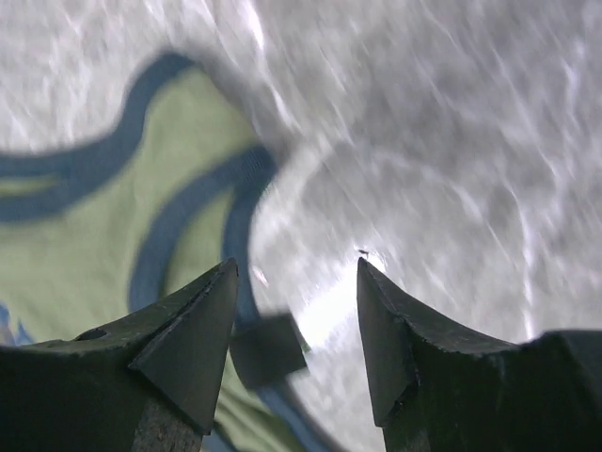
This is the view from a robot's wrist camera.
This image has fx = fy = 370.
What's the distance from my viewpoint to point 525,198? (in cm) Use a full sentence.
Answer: The distance between the lens and point 525,198 is 17.9 cm.
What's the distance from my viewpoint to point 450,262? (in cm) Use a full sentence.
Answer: The distance between the lens and point 450,262 is 19.5 cm.
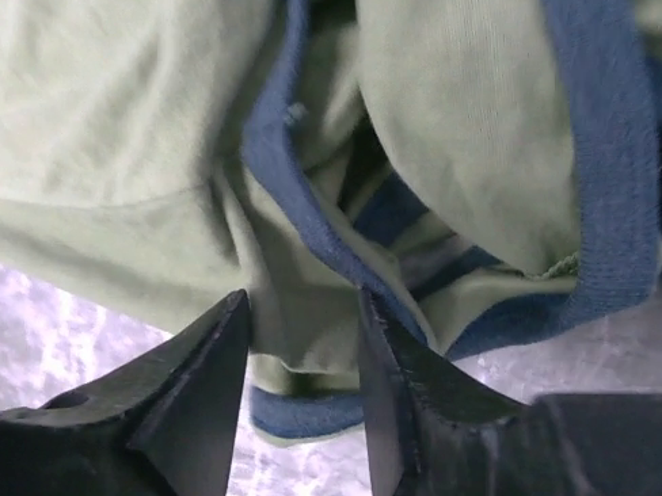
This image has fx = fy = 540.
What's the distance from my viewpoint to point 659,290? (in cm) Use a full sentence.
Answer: The distance between the lens and point 659,290 is 14.6 cm.
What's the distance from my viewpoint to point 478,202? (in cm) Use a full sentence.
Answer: The distance between the lens and point 478,202 is 13.0 cm.
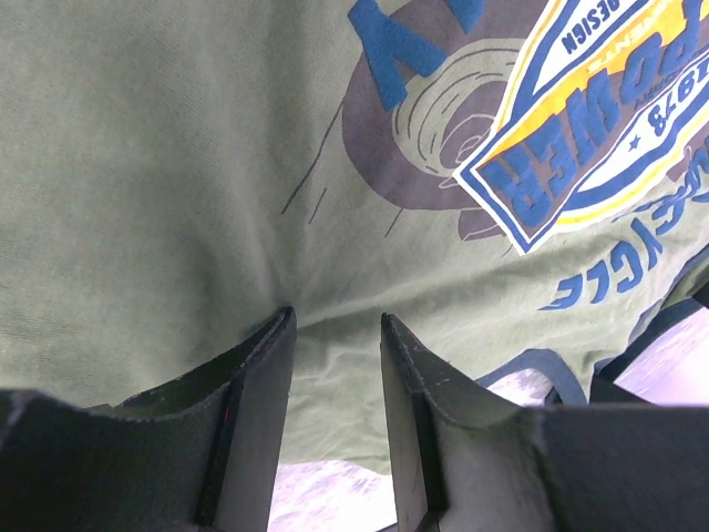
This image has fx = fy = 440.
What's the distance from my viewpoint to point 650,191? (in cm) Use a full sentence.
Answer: The distance between the lens and point 650,191 is 21.0 cm.
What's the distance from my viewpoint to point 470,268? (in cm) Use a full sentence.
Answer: The distance between the lens and point 470,268 is 17.8 cm.
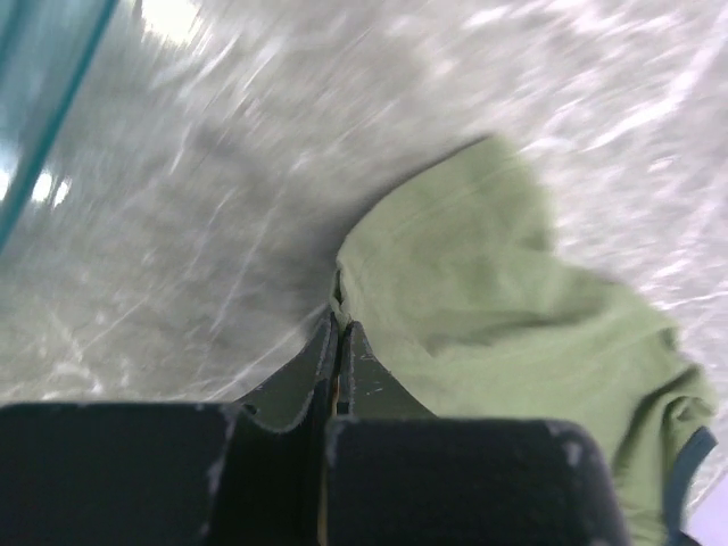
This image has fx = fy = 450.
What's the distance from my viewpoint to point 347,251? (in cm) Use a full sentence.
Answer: The distance between the lens and point 347,251 is 23.2 cm.
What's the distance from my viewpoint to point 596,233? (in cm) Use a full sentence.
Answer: The distance between the lens and point 596,233 is 31.8 cm.
